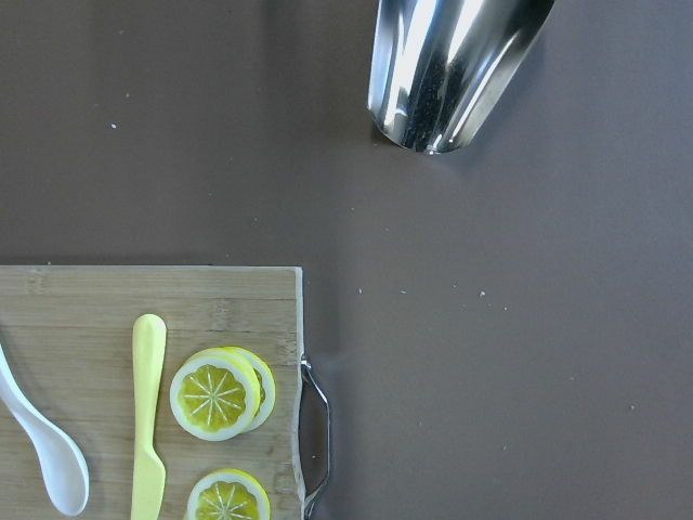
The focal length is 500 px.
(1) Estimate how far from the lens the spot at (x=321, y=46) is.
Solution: ~32.9 cm
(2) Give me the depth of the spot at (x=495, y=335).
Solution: ~33.3 cm
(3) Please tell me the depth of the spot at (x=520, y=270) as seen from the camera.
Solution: ~32.7 cm
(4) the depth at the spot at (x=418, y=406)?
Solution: ~34.3 cm
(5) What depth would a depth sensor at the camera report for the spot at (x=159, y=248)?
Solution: ~35.3 cm
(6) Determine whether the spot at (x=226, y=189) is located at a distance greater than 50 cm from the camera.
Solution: No
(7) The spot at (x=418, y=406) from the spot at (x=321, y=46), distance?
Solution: ~25.0 cm
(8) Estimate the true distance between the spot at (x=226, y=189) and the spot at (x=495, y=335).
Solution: ~20.7 cm
